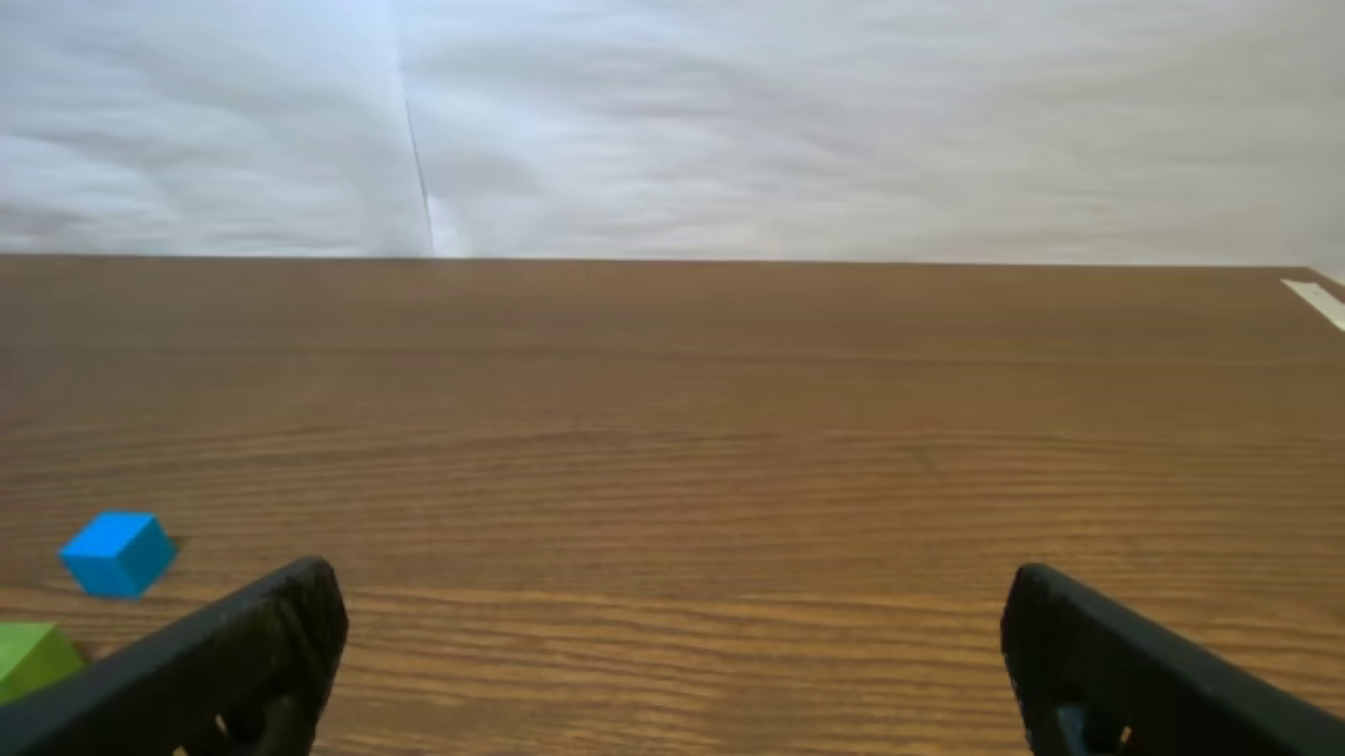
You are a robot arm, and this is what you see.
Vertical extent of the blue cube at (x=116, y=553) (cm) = 3
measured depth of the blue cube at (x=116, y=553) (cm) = 30
